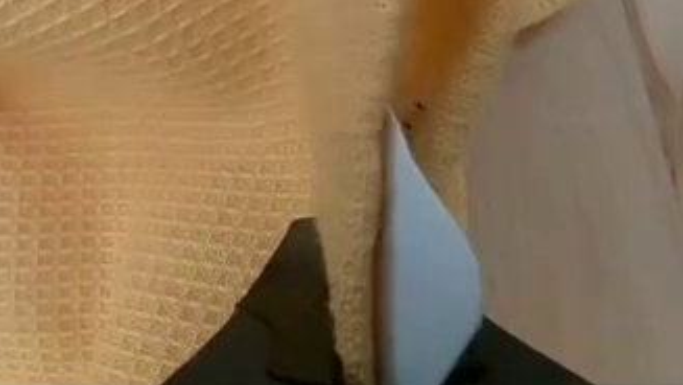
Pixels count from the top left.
[request] relative to the towel located at (36, 5), is the white tag located at (429, 298) down or up in the photo
[reply] down
[request] From the camera's view, to reach the white tag located at (429, 298), which way must the towel located at (36, 5) travel horizontally?
[reply] right
[request] Toward the towel located at (36, 5): does the white tag located at (429, 298) go closer to the camera or farther from the camera?
[reply] farther
